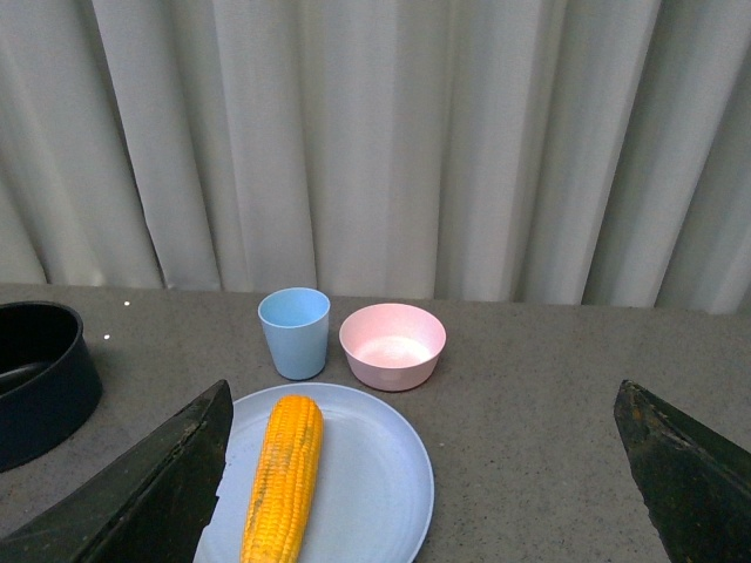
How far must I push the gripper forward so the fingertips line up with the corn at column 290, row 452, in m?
Along the gripper's pointing direction, the corn at column 290, row 452 lies ahead of the fingertips by 0.187 m.

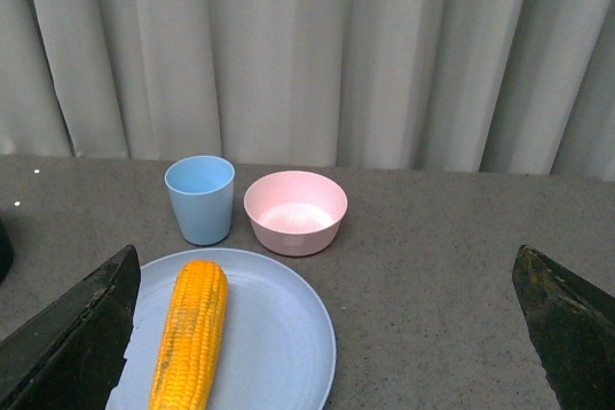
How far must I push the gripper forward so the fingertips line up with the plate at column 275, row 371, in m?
Along the gripper's pointing direction, the plate at column 275, row 371 lies ahead of the fingertips by 0.166 m.

